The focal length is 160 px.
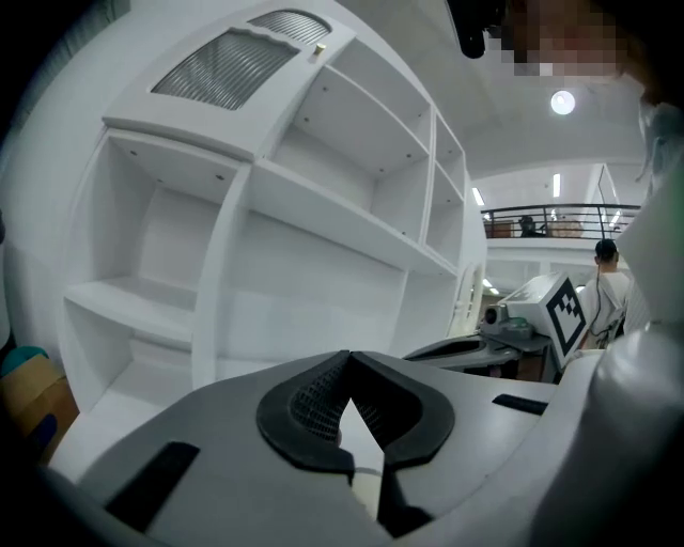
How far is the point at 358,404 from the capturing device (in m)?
0.092

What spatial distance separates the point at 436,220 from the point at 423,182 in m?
0.302

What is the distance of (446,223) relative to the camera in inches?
24.21

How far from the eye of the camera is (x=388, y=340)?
0.730 m

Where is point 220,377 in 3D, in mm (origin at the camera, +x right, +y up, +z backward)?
(-362, -301, -349)

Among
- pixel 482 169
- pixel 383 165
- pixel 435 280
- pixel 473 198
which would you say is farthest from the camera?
pixel 482 169

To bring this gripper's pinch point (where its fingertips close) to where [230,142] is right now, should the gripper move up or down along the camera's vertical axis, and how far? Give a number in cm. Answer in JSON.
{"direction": "up", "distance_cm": 22.4}

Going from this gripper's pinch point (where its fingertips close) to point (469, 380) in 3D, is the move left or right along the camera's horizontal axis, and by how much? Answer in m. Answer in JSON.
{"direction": "right", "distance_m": 0.047}

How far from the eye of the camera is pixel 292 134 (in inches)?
15.77

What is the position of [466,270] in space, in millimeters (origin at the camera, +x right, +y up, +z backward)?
(1071, 27, -1246)

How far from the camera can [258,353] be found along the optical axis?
427 millimetres

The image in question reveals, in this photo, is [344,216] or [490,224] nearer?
[344,216]

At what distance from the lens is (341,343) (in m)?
0.586

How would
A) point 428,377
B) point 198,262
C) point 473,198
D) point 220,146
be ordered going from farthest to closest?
point 473,198 > point 198,262 > point 220,146 > point 428,377

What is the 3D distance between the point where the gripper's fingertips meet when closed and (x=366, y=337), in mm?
587

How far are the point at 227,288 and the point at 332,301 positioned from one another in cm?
33.1

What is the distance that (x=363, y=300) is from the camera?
0.628 m

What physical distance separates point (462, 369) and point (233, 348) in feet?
1.719

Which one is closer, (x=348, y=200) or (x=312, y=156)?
(x=312, y=156)

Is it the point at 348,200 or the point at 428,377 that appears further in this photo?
the point at 348,200

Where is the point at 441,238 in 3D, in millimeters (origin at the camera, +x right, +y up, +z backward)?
(407, 149, -620)

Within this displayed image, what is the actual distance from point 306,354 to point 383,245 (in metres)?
0.435

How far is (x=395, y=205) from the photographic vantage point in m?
0.488

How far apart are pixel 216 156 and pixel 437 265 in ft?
1.914

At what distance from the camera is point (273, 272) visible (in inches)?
17.40

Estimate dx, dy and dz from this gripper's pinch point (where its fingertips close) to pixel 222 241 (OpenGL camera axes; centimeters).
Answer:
(-16.5, 9.4, -6.6)

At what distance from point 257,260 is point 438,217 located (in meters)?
0.735
